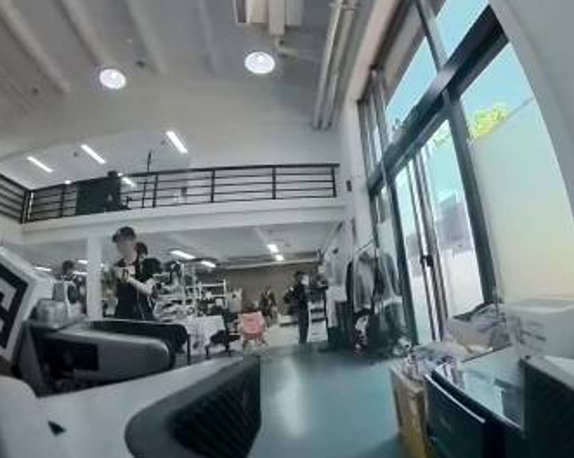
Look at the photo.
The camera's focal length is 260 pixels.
(1) Looking at this photo, what's the depth of the machine at (477, 434)? A rough figure will do. Answer in a sentence. If something is missing from the image, reply NOT_FOUND.
Solution: The machine at (477, 434) sits about 0.19m away.
(2) Which of the surface at (557, 203) or the surface at (559, 311) is the shorter distance from the camera? Tell me briefly.
Solution: Going with the surface at (559, 311).
(3) Can you tell how far the surface at (365, 148) is from the camera? A rough figure will do. Answer in a sentence.
Solution: It's 4.53m away.
